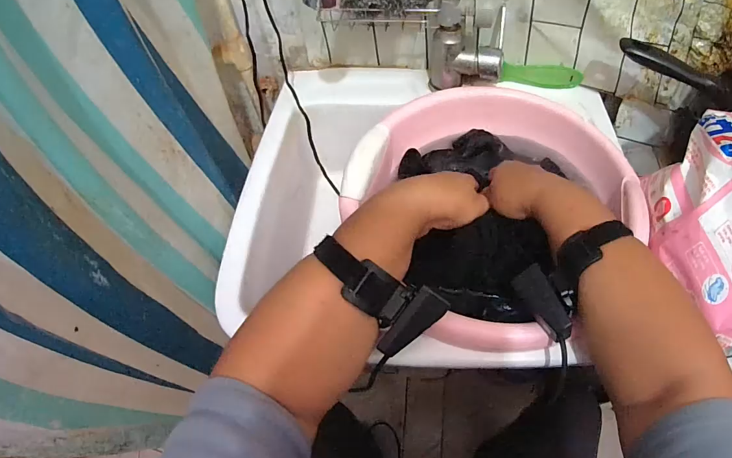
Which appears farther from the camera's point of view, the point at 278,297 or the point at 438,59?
the point at 438,59

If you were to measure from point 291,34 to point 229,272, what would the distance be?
0.365 meters

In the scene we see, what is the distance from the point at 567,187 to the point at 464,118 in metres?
0.215

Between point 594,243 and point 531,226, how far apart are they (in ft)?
0.333

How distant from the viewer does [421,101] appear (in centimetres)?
49.4

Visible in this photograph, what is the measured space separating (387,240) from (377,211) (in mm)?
28

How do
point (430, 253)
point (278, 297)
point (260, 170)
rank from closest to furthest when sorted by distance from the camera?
point (278, 297), point (430, 253), point (260, 170)

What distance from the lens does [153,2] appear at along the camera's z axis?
0.341m

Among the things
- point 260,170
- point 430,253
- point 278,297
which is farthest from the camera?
point 260,170

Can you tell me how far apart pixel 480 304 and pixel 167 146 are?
36.6cm

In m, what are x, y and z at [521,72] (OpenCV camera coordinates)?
(0.228, -0.232, 0.528)

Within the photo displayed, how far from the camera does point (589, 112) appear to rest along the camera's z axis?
499 millimetres

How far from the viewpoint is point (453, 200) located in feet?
1.119

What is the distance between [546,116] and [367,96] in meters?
0.246

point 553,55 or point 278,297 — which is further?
point 553,55

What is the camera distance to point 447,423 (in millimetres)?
1025

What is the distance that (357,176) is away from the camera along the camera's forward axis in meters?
0.438

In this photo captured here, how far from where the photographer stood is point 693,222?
0.297m

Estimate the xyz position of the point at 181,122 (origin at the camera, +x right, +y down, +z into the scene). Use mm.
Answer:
(-200, -110, 385)

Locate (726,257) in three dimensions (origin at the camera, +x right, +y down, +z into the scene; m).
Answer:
(0.352, 0.034, 0.272)

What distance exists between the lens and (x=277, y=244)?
507 millimetres

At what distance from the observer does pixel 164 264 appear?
35.6 centimetres

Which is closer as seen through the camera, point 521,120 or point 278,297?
point 278,297
